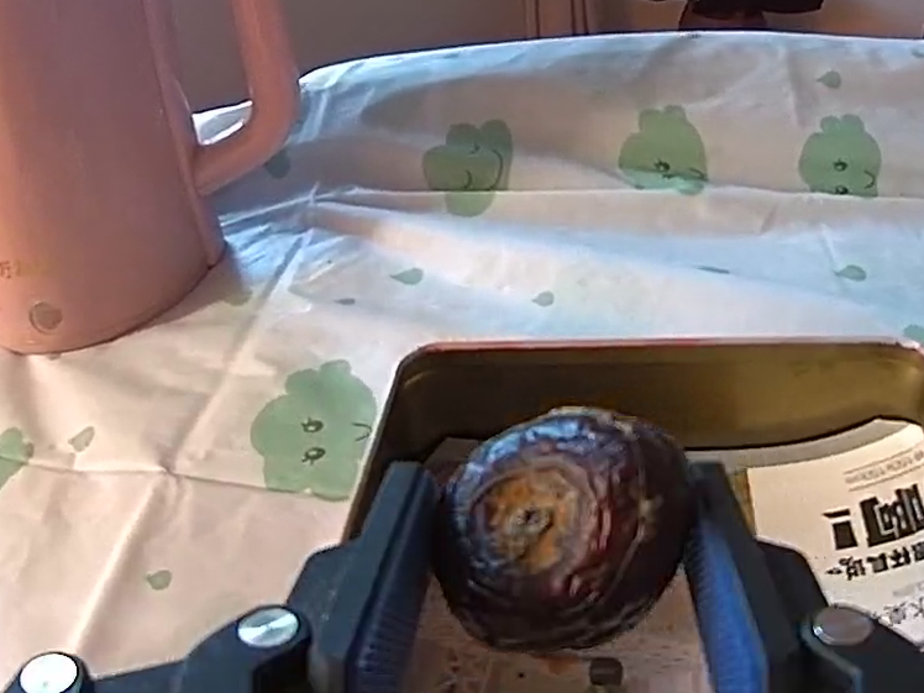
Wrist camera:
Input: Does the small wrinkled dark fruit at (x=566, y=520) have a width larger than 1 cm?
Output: Yes
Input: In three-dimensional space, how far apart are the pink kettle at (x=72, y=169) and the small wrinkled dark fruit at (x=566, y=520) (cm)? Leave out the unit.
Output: 27.4
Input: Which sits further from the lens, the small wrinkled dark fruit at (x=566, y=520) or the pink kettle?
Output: pink kettle
